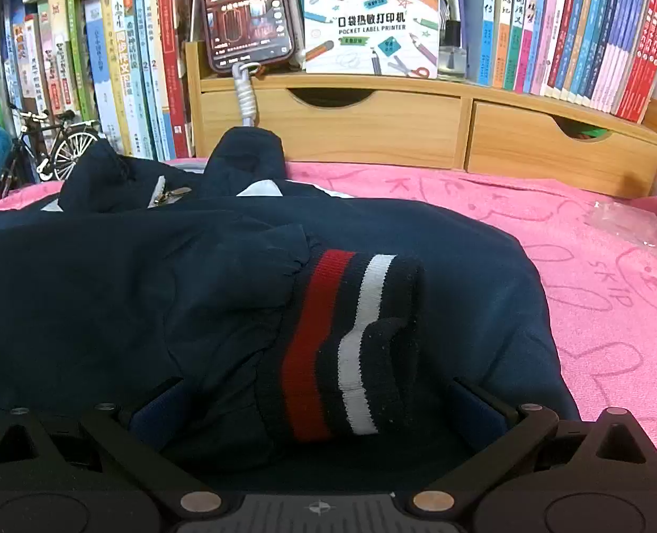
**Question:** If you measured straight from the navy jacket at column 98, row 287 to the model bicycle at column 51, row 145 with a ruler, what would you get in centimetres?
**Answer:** 33.6 cm

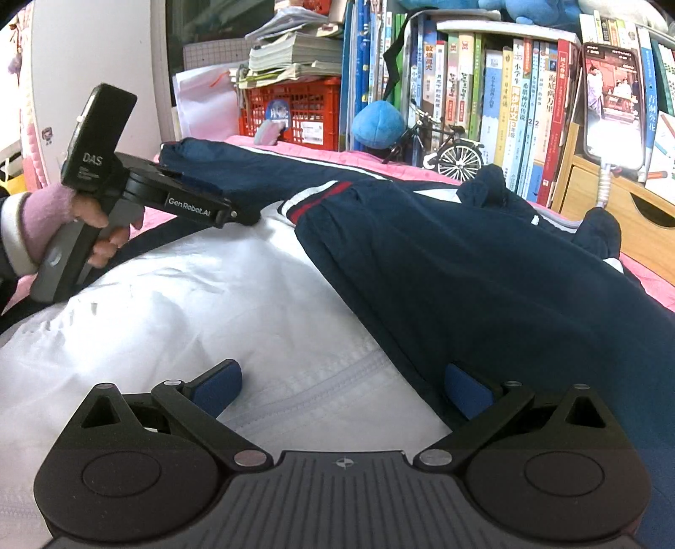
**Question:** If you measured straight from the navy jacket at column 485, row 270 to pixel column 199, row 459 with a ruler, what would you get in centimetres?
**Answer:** 17.9 cm

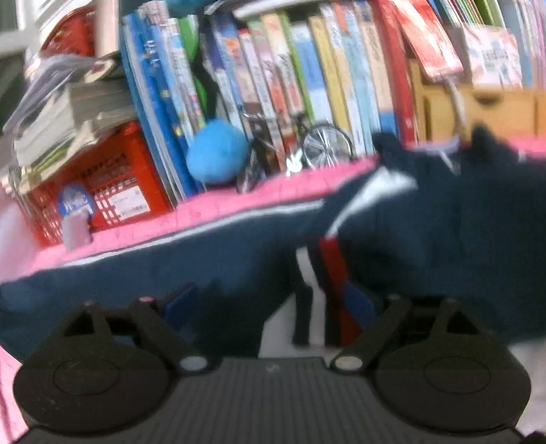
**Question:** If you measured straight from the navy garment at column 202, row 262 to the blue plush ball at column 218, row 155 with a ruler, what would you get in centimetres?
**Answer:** 13.1 cm

